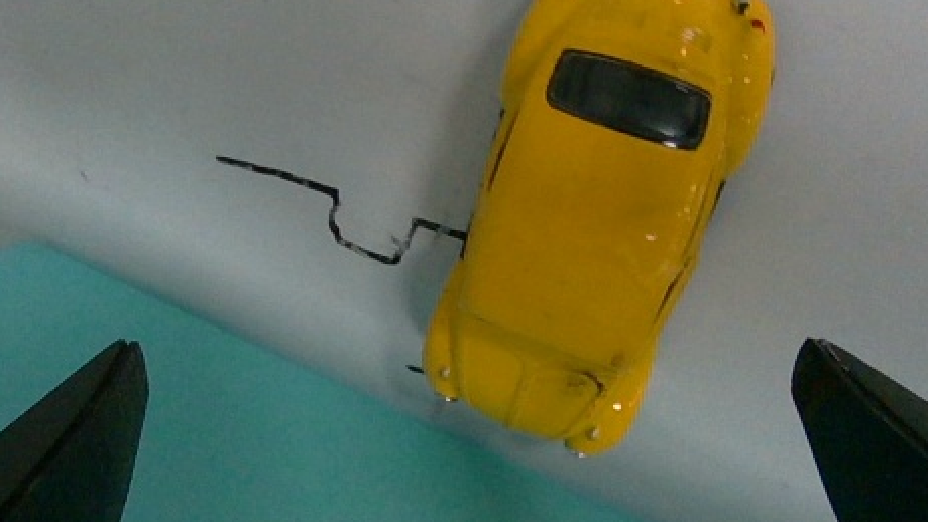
If a flash went off at the camera, which object would its light reach last, the yellow beetle toy at <608, 206> or the thin dark squiggle at <327, 210>?
[a] the thin dark squiggle
[b] the yellow beetle toy
Answer:
[a] the thin dark squiggle
Cropping away the half of the image without the yellow beetle toy at <608, 206>, which half would be kept, left or right?
[a] left
[b] right
Answer:
[b] right
Of the two upright gridlines in a rule-of-thirds overlay, which one, right or left, is closer to the yellow beetle toy at <608, 206>?
[a] left
[b] right
Answer:
[b] right
Towing the thin dark squiggle at <327, 210> and the yellow beetle toy at <608, 206> away from the lens together, is the yellow beetle toy at <608, 206> the trailing one?
[a] no
[b] yes
Answer:
[b] yes
